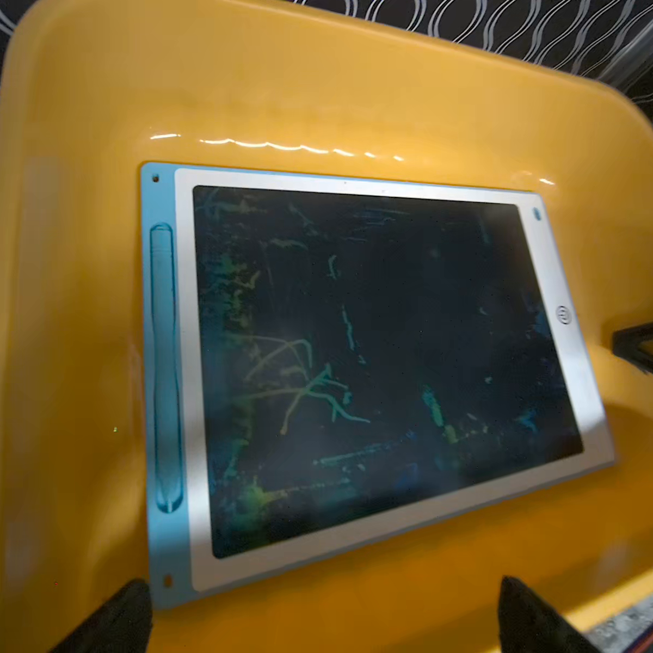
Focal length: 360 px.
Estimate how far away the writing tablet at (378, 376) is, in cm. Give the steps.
Physical size ≈ 20.1 cm
Endpoints: (375, 180), (382, 539)
Apparent size = √((382 - 375)² + (539 - 180)²) = 359 px
Depth = focal length × physical size / apparent size = 360 × 20.1 / 359 = 20.2 cm
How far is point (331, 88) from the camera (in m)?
0.204
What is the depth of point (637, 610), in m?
0.333
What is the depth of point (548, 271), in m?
0.280
